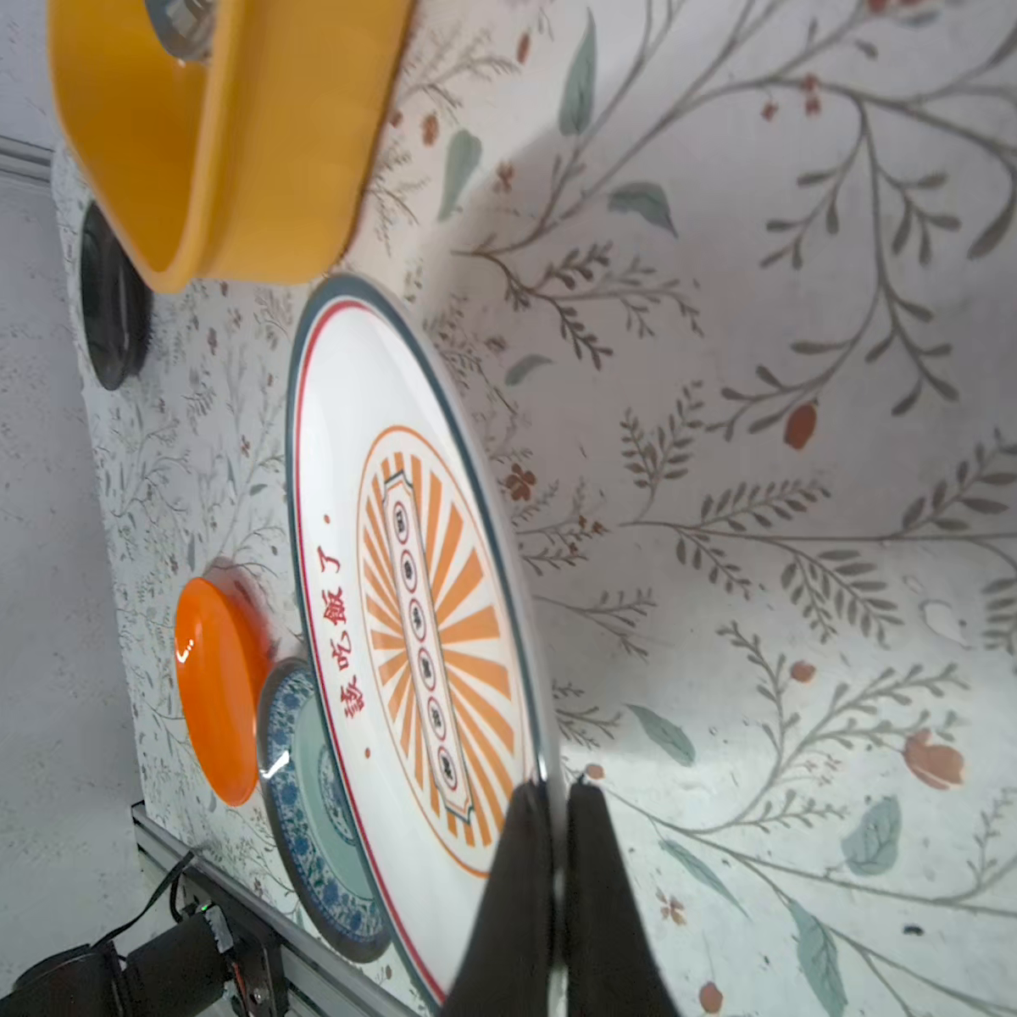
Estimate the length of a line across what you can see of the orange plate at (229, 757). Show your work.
Physical size ≈ 15.2 cm
Opposite edges: (218, 587), (227, 803)
Size in pixels = √((227 - 218)² + (803 - 587)²) = 216 px
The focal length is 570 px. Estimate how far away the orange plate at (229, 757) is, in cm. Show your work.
Depth = focal length · physical size / size in pixels = 570 · 15.2 / 216 = 40.1 cm
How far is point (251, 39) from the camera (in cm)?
18.0
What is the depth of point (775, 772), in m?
0.16
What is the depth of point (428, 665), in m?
0.16
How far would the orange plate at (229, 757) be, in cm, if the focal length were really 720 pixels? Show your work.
Depth = focal length · physical size / size in pixels = 720 · 15.2 / 216 = 50.7 cm
